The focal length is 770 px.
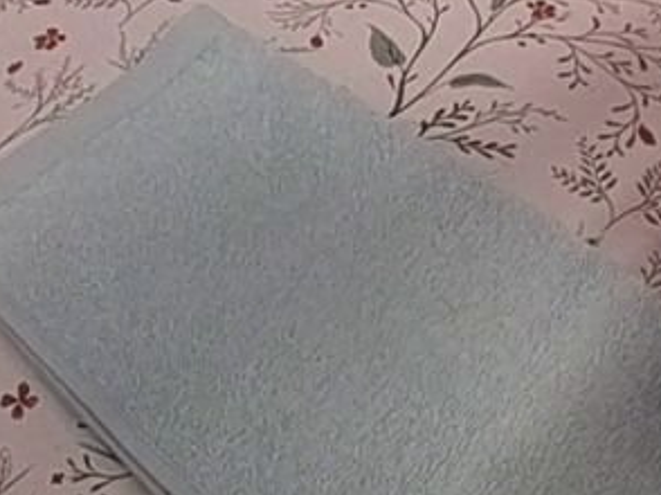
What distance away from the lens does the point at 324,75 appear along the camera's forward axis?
0.329 meters

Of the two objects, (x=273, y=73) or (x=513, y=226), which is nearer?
(x=513, y=226)

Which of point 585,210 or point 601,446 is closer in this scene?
point 601,446

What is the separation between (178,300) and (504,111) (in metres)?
0.160

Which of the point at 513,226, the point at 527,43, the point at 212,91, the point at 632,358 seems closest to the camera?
the point at 632,358

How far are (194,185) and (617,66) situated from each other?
204mm

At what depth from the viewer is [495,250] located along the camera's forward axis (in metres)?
0.269

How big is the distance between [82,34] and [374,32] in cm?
14.0

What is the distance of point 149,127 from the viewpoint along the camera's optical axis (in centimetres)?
30.7

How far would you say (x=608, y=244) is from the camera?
276 mm

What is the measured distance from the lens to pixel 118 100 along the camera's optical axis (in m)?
0.318

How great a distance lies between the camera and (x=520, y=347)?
0.805 feet

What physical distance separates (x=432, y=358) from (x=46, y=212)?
155 millimetres

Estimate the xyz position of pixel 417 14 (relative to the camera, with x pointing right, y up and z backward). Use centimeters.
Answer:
(4.1, 11.3, -35.8)

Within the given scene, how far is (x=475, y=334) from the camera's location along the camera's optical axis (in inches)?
9.77

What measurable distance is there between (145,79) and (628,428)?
0.241 m

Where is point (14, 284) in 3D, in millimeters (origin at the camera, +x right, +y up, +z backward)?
(-113, -12, -259)

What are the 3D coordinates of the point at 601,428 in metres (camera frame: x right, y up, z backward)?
(0.086, -0.056, -0.228)

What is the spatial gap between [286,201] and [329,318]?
5.3 cm

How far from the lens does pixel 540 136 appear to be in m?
0.310

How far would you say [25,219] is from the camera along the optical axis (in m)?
0.279

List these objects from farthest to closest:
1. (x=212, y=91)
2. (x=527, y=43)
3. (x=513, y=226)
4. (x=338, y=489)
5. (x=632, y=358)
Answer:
(x=527, y=43) > (x=212, y=91) > (x=513, y=226) > (x=632, y=358) > (x=338, y=489)
